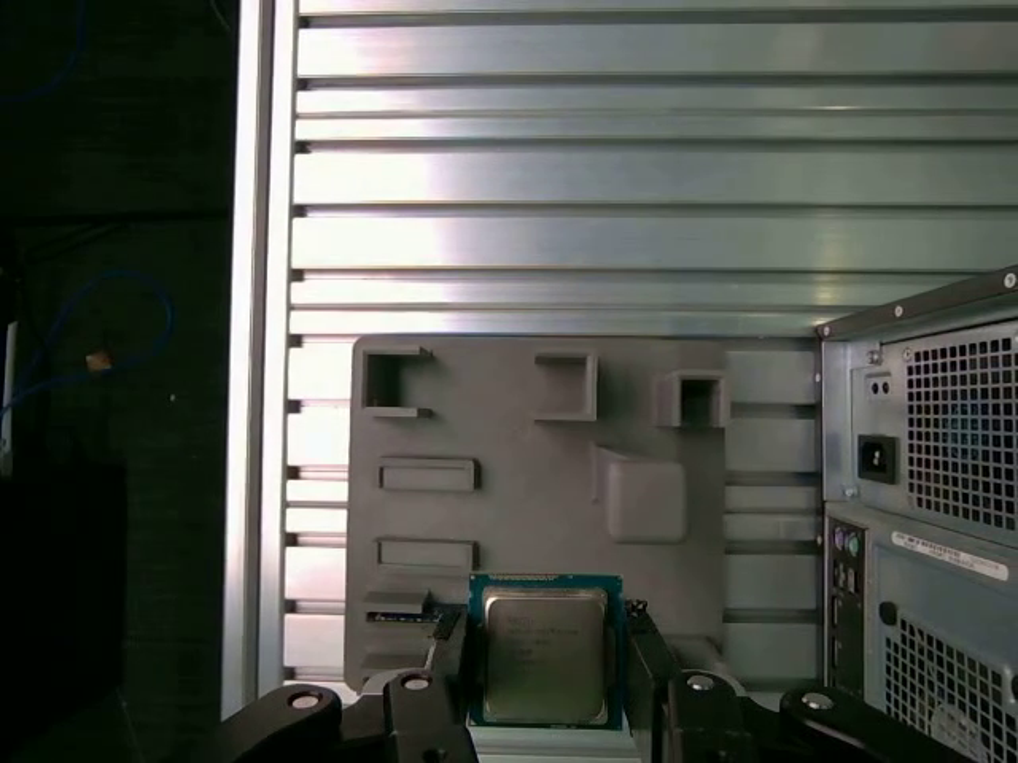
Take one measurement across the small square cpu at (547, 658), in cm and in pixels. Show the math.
True span: about 3.4 cm
Edges: (547, 576), (547, 725)
Span in pixels = 725 - 576 = 149 px
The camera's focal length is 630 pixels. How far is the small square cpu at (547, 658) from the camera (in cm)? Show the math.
Distance from the camera = focal length * true span / span in pixels = 630 * 3.4 / 149 = 14.4 cm
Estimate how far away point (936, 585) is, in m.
0.257
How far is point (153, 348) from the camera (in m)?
1.250
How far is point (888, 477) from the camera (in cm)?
31.4
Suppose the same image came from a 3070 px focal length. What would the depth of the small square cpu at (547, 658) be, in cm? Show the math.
Distance from the camera = focal length * true span / span in pixels = 3070 * 3.4 / 149 = 70.1 cm
